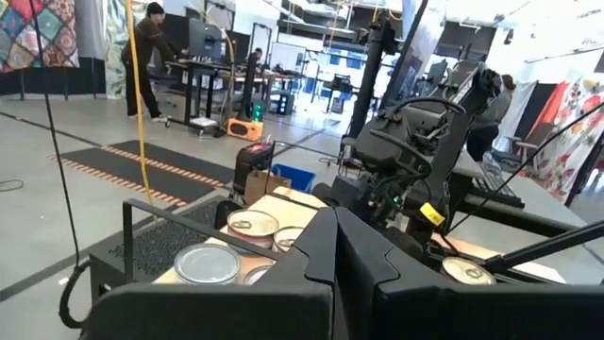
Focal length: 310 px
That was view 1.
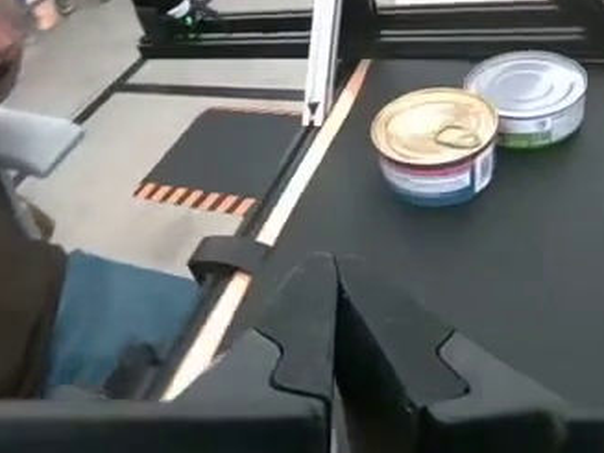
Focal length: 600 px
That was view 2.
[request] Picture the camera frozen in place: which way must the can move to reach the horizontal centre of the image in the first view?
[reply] right
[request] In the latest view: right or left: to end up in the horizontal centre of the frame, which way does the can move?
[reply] left
